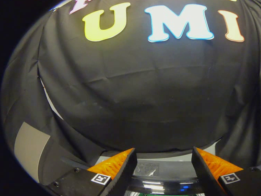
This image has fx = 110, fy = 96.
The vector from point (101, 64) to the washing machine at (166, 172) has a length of 68.1 cm.
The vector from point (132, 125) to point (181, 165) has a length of 55.0 cm.
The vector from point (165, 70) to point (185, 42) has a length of 21.2 cm.
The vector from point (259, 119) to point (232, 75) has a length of 38.4 cm.
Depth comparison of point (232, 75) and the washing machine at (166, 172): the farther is point (232, 75).
